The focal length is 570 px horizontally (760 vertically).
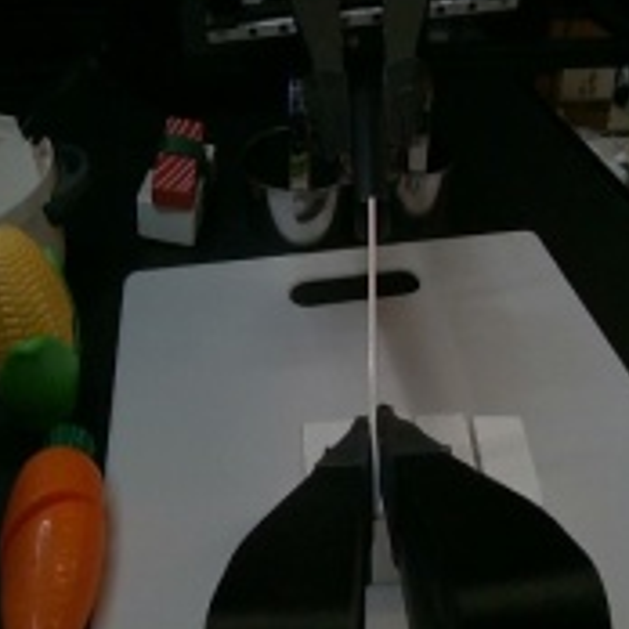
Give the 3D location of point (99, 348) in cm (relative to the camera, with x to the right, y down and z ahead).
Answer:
(-11.4, 1.4, 31.1)

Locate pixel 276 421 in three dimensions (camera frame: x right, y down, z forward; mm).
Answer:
(-18, 39, 278)

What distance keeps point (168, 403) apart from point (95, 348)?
5.5cm

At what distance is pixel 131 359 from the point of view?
303 mm

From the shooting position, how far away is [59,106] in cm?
34.2

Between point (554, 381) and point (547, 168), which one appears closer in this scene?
point (554, 381)

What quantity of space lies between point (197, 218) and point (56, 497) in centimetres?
18.6

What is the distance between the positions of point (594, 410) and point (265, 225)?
8.76 inches

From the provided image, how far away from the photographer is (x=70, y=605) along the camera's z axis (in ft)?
0.653

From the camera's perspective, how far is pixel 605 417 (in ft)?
0.921

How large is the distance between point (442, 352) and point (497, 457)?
0.323ft

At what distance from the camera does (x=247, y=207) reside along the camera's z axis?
0.404 meters

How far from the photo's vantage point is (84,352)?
0.310 meters

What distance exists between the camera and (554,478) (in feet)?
0.842

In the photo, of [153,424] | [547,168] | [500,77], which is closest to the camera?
[153,424]

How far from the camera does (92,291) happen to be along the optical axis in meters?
0.342

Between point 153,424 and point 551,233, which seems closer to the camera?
point 153,424

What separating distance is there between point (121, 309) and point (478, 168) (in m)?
0.283

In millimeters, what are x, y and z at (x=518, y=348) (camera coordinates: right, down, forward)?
(116, 15, 313)

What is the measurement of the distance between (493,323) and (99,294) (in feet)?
0.756

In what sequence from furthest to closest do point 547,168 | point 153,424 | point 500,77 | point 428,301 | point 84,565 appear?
point 500,77, point 547,168, point 428,301, point 153,424, point 84,565

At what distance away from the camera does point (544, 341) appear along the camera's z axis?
31.8cm

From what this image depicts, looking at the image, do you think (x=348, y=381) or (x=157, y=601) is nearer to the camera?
(x=157, y=601)
